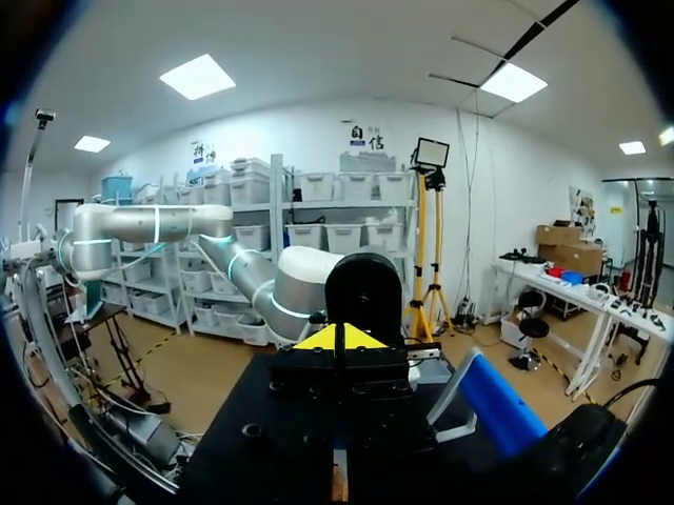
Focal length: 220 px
The camera is separated from the point at <171, 141> by 7.3 feet.
Measured from the camera, the farther of the point at <482, 242> and the point at <256, 261> is the point at <482, 242>.
In camera coordinates, the point at <202, 149> has a depth of 7.3 feet.
